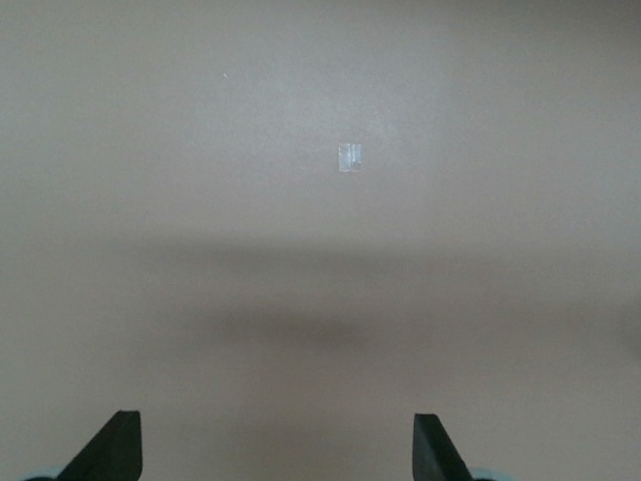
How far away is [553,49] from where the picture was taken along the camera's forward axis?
499mm

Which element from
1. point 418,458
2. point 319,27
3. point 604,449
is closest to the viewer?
point 418,458

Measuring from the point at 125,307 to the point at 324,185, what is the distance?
27.2 cm

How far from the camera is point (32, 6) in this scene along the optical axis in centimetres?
47.6

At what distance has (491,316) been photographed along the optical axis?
21.49 inches

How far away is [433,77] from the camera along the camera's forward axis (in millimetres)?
500

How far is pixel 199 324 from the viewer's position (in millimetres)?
537

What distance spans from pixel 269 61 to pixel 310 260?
0.22 m

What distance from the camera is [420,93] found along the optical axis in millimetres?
502

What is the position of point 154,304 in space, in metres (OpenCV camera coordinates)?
(-0.195, 0.074, 0.532)

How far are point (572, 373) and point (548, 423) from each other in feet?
0.23

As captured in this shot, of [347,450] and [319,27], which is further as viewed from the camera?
[347,450]

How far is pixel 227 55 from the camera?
0.49 meters

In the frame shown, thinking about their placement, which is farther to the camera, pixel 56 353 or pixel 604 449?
pixel 604 449

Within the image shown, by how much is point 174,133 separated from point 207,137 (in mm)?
37

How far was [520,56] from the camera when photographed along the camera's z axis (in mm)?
499

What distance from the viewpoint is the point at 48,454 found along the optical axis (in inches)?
21.98

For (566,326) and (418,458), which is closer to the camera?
(418,458)

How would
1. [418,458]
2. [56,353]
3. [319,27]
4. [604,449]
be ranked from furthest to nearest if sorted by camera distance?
[604,449]
[56,353]
[319,27]
[418,458]

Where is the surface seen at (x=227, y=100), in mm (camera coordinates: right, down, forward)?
(-100, -151, 498)

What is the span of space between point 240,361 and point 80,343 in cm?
19.3

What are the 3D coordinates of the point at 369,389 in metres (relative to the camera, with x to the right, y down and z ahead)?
(0.059, 0.181, 0.556)

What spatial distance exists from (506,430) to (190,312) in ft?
1.35
